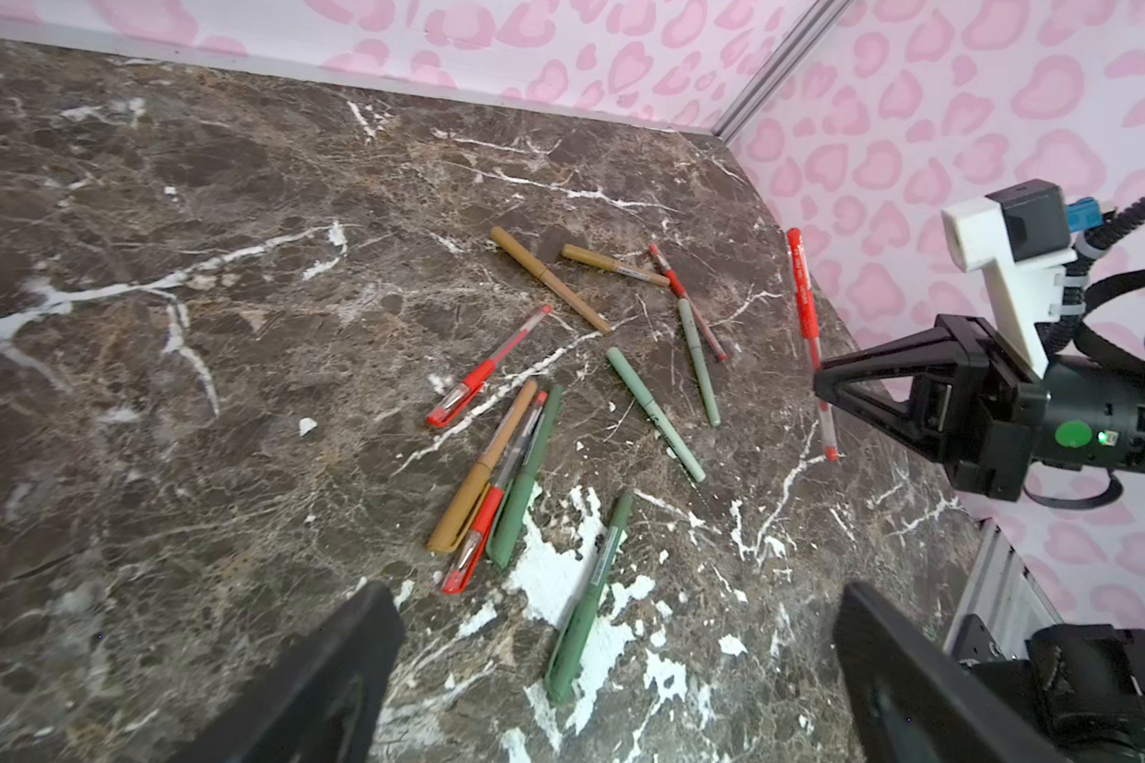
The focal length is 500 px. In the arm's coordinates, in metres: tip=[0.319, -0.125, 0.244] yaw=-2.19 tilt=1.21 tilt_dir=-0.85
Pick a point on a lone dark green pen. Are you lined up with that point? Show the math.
Lone dark green pen: at (592, 597)
Spot straight below the gripper: (357, 701)
Offset right in the image ≈ 0.129 m
Offset up in the image ≈ 0.056 m
Image right, in the arm's axes = (cos(yaw), sin(yaw)) = (cos(-2.19), sin(-2.19)) = (-0.580, -0.814)
Image up, in the arm's axes = (-sin(yaw), cos(yaw)) = (0.814, -0.580)
Move = offset right · image right + offset up · image up = 0.129 · (-0.580, -0.814) + 0.056 · (0.814, -0.580) = (-0.029, -0.137) m
Target = tip + move = (0.319, -0.125) + (-0.029, -0.137) = (0.290, -0.262) m
Length of the move = √((-0.029)² + (-0.137)²) = 0.140 m
Lined up (within 0.02 m)? 0.140 ≥ 0.02, so no
